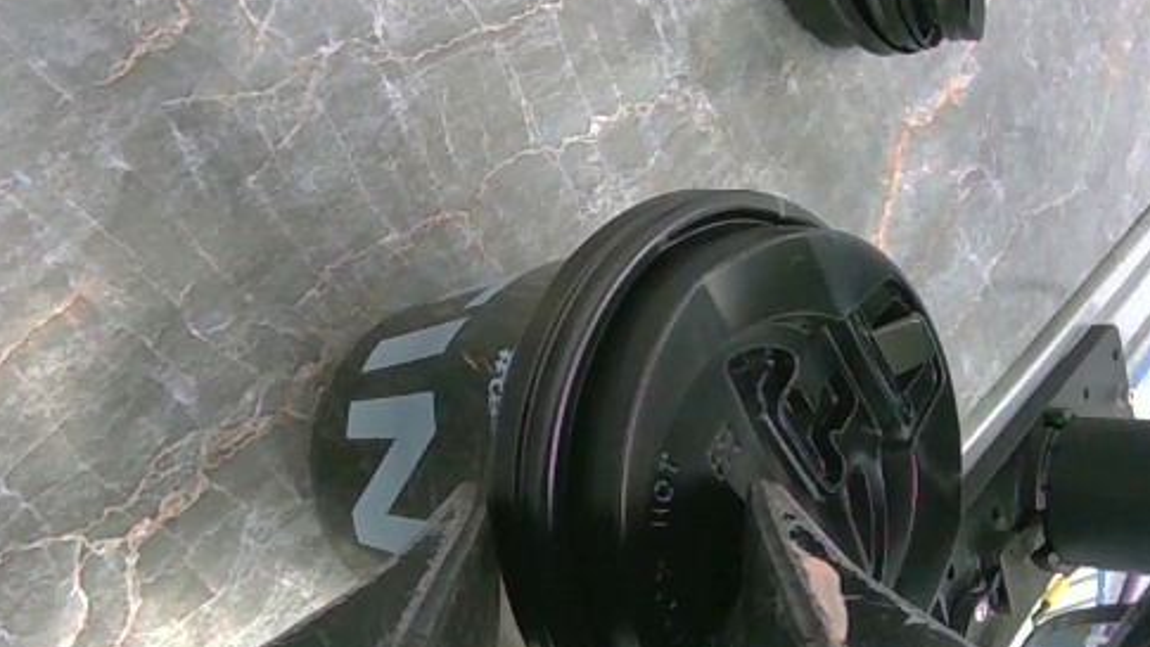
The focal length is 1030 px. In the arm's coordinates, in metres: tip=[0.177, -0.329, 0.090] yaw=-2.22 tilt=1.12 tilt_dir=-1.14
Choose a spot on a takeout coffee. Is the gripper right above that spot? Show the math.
Takeout coffee: pixel (679, 427)
Where the gripper would land: (619, 510)
Gap right in the image ≈ -0.004 m
Gap up in the image ≈ 0.012 m
Image right, in the arm's axes = (cos(yaw), sin(yaw)) = (cos(-2.22), sin(-2.22)) = (-0.605, -0.797)
Image up, in the arm's axes = (-sin(yaw), cos(yaw)) = (0.797, -0.605)
Move = gap right * image right + gap up * image up = -0.004 * (-0.605, -0.797) + 0.012 * (0.797, -0.605) = (0.012, -0.004) m
Goal = tip + move = (0.177, -0.329) + (0.012, -0.004) = (0.189, -0.333) m
Length of the move = sqrt(0.012^2 + (-0.004)^2) = 0.013 m
Lined up (within 0.02 m)? 0.013 < 0.02, so yes
